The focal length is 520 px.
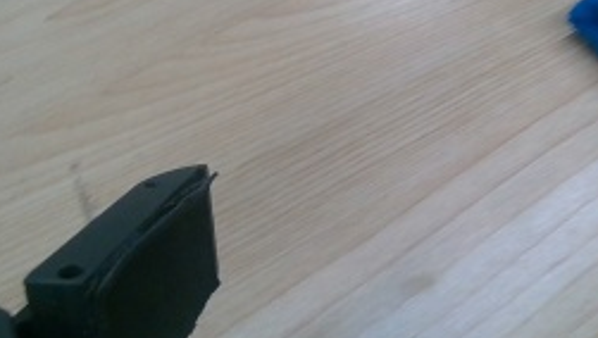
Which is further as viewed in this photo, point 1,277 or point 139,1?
point 139,1

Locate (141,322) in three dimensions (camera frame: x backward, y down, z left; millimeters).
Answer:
(-73, 20, 20)

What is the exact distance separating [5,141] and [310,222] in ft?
0.38

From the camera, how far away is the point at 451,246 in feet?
0.47

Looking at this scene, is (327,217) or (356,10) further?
(356,10)

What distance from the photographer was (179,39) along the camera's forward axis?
0.685 feet

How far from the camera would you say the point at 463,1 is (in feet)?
0.63

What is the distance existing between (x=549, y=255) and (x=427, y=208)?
0.04 m

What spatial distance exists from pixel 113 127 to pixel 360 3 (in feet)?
0.34

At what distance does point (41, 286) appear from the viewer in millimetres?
64

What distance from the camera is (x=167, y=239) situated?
0.261 feet

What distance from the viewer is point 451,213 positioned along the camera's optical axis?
148 mm

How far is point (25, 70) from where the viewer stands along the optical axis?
21.5 cm

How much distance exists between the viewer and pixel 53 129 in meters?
0.20

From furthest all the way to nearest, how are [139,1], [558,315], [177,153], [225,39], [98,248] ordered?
[139,1] → [225,39] → [177,153] → [558,315] → [98,248]

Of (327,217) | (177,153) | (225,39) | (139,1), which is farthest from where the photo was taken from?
(139,1)

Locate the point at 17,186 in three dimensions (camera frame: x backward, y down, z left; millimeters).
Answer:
(-185, 6, 91)

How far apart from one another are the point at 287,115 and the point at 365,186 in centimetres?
4.0

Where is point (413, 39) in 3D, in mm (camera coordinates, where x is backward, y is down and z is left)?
(-186, -48, -42)

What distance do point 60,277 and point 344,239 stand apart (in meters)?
0.10

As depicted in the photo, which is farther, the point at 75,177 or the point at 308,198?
the point at 75,177

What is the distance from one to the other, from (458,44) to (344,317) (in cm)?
10.5

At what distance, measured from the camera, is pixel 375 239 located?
14.9 cm
